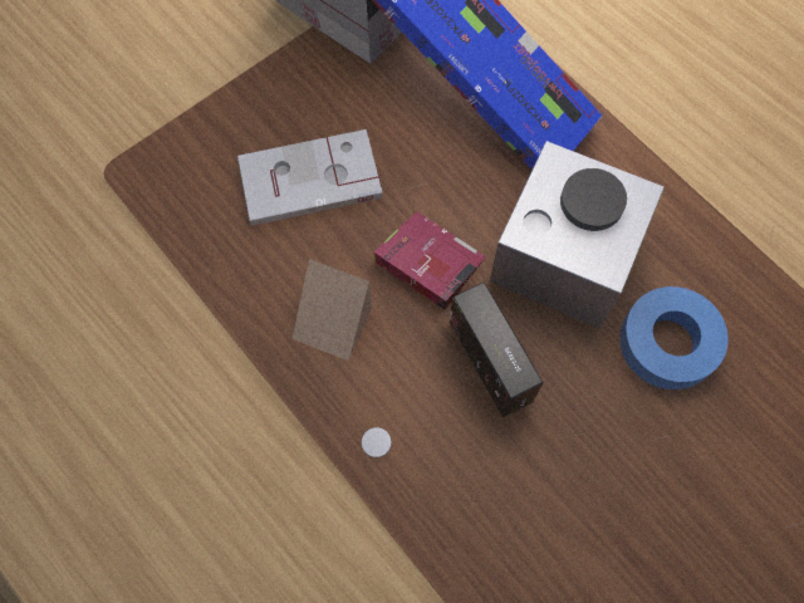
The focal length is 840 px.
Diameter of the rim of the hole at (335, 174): 0.7 inches
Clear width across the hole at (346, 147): 0.4 inches
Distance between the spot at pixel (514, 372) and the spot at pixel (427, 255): 4.6 inches
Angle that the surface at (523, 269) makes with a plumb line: 0 degrees
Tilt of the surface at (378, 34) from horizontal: 90 degrees
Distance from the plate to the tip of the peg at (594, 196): 0.3 inches
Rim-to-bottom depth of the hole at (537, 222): 0.2 inches
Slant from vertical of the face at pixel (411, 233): 71 degrees
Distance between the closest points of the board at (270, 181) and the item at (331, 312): 2.3 inches
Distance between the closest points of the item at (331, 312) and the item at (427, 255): 1.1 inches
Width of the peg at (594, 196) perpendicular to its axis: 1.6 inches
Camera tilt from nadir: 21 degrees
